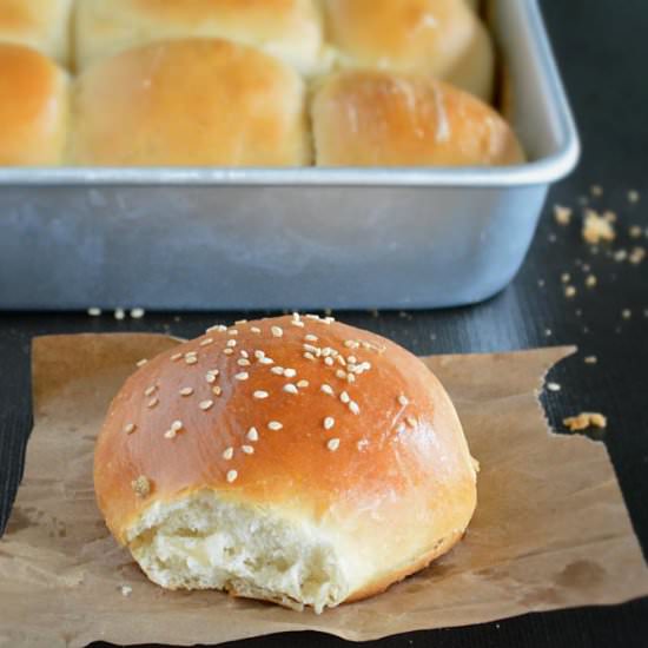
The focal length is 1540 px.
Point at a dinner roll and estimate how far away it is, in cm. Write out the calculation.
Position in the image: (285, 463)
Edges: (94, 460), (473, 467)
Apparent size = √((473 - 94)² + (467 - 460)²) = 379 px
Real size ≈ 8.2 cm
Depth = focal length × real size / apparent size = 1540 × 8.2 / 379 = 33.3 cm
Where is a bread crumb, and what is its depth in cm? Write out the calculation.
Position in the image: (586, 421)
Edges: (563, 423), (607, 420)
Apparent size = √((607 - 563)² + (423 - 420)²) = 44 px
Real size ≈ 1.1 cm
Depth = focal length × real size / apparent size = 1540 × 1.1 / 44 = 38.5 cm
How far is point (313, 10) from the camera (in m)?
0.482
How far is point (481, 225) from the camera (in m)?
0.414
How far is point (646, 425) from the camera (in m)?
0.401
